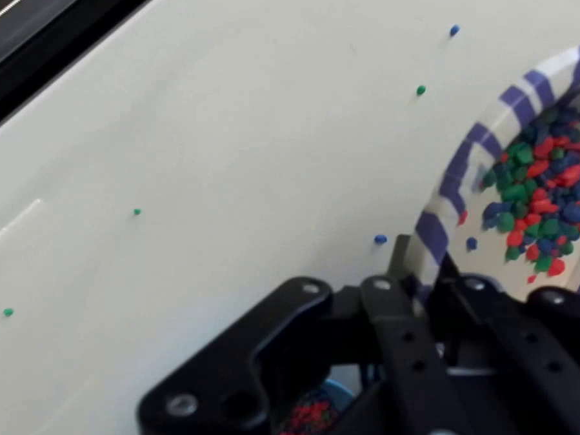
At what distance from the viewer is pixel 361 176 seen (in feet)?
1.165

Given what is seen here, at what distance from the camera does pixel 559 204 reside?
0.181 m

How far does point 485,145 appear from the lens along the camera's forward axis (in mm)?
122

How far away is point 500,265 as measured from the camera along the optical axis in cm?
18.9

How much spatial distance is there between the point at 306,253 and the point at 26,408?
0.200 metres

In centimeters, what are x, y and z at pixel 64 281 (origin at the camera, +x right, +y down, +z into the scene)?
(-13.1, 3.7, 28.7)

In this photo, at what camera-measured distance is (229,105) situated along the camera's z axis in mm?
299

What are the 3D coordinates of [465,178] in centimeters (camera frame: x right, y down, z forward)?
(4.7, -1.0, 12.3)

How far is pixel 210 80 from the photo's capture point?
0.290 metres

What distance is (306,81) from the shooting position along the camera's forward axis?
12.43 inches

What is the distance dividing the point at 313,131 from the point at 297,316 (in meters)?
0.232

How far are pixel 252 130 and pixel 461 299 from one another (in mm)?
217

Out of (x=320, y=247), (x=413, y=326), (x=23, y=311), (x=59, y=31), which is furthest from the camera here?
(x=320, y=247)

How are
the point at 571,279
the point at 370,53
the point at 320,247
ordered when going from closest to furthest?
the point at 571,279 → the point at 370,53 → the point at 320,247

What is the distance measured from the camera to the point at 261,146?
315 millimetres

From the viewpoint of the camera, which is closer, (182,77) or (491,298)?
(491,298)

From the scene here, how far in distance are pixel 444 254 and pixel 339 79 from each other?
22.3 cm

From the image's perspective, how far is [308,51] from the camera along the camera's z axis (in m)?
0.311

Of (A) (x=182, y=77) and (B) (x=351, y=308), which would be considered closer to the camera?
(B) (x=351, y=308)

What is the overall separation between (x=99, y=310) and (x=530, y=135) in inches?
10.20

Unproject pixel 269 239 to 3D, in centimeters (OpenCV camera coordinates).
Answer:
(-1.4, 1.5, 33.7)

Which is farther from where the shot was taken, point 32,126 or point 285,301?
point 32,126

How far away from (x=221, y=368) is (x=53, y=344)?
0.792 ft
